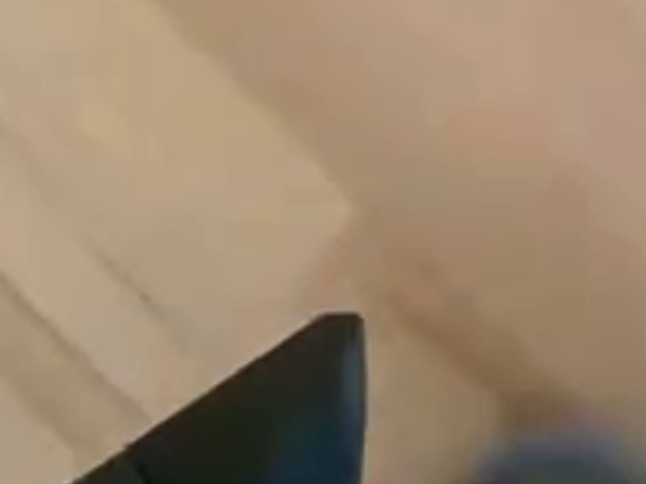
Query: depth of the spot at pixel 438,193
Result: 32.8 centimetres.
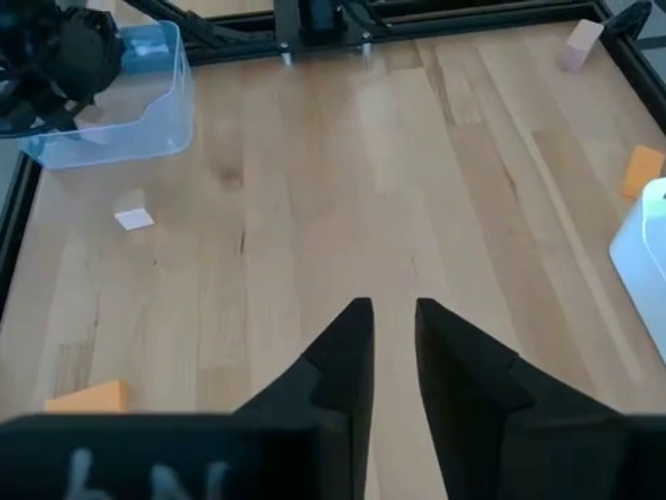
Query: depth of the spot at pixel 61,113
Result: 44.5 centimetres.
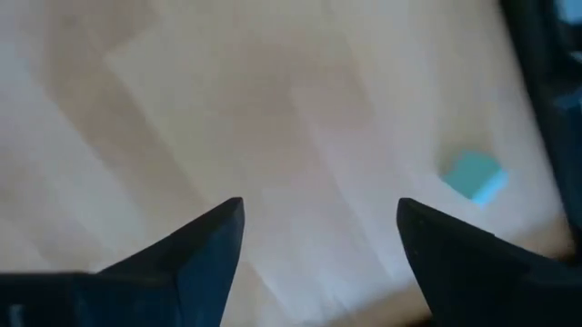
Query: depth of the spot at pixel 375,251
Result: 25.3 centimetres.
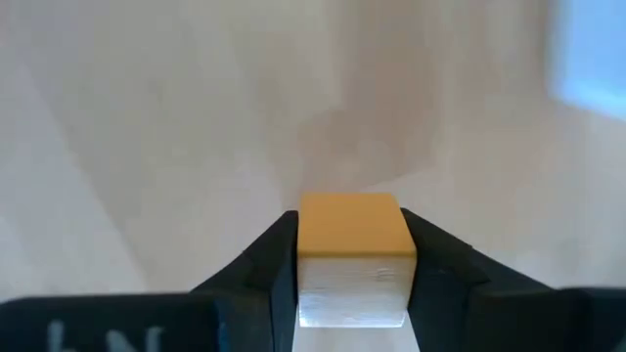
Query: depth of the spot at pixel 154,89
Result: 15.8 centimetres.
